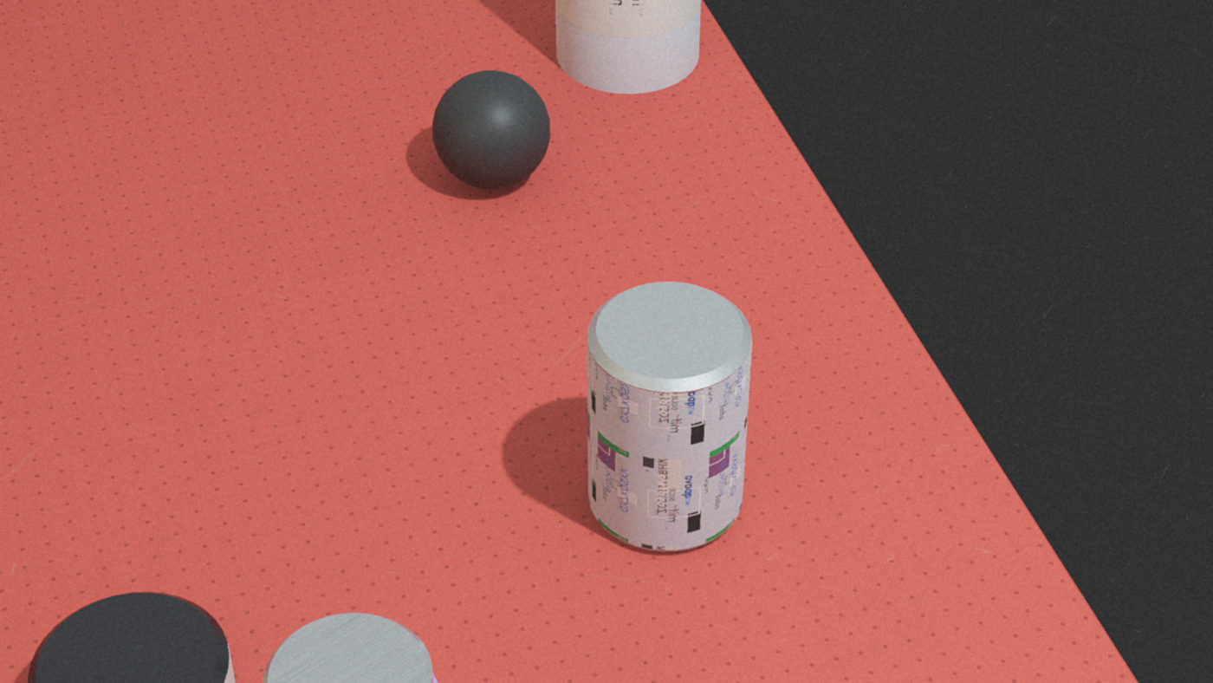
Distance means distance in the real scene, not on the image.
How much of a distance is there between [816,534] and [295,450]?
25.9cm

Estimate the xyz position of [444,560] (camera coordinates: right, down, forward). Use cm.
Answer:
(-7.6, 10.2, 98.9)

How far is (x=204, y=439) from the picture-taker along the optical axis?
105.0cm

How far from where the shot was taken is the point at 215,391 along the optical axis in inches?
42.36

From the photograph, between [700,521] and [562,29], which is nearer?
[700,521]

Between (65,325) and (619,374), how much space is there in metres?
0.347

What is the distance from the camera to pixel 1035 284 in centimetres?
260.4

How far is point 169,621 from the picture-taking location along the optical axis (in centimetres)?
91.6

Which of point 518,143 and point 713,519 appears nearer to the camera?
point 713,519

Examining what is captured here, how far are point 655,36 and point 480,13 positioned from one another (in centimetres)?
14.4

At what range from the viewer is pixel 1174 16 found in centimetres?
305.3

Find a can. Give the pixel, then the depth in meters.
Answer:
[667, 414], 0.929 meters

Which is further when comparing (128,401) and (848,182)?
(848,182)

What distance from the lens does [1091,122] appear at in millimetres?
2858

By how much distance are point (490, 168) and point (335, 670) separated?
470mm

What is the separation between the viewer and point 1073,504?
2.325 metres

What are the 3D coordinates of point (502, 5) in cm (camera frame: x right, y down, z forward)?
(-6.6, -21.4, 134.4)

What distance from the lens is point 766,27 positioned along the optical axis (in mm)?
3032
